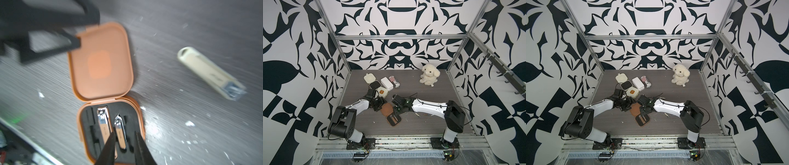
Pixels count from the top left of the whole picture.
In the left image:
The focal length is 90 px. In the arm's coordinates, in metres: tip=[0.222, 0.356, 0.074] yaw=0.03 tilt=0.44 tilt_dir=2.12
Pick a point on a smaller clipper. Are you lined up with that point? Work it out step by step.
Smaller clipper: pixel (120, 131)
Going straight down, the gripper lands at: (136, 116)
Offset right in the picture ≈ -0.025 m
Offset up in the picture ≈ -0.025 m
Picture right, in the arm's axes = (cos(yaw), sin(yaw)) = (cos(0.03), sin(0.03)) = (1.000, 0.030)
Picture up, in the arm's axes = (-sin(yaw), cos(yaw)) = (-0.030, 1.000)
Move = offset right × picture right + offset up × picture up = -0.025 × (1.000, 0.030) + (-0.025) × (-0.030, 1.000) = (-0.024, -0.026) m
New position = tip + move = (0.222, 0.356) + (-0.024, -0.026) = (0.198, 0.330) m
Length of the move = √((-0.024)² + (-0.026)²) = 0.035 m
Lined up (within 0.02 m)? 0.035 ≥ 0.02, so no
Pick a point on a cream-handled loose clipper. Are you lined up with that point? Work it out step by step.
Cream-handled loose clipper: pixel (210, 74)
Going straight down, the gripper lands at: (136, 116)
Offset right in the picture ≈ 0.095 m
Offset up in the picture ≈ 0.059 m
Picture right, in the arm's axes = (cos(yaw), sin(yaw)) = (cos(0.03), sin(0.03)) = (1.000, 0.030)
Picture up, in the arm's axes = (-sin(yaw), cos(yaw)) = (-0.030, 1.000)
Move = offset right × picture right + offset up × picture up = 0.095 × (1.000, 0.030) + 0.059 × (-0.030, 1.000) = (0.093, 0.062) m
New position = tip + move = (0.222, 0.356) + (0.093, 0.062) = (0.315, 0.418) m
Length of the move = √(0.093² + 0.062²) = 0.112 m
Lined up (within 0.02 m)? 0.112 ≥ 0.02, so no
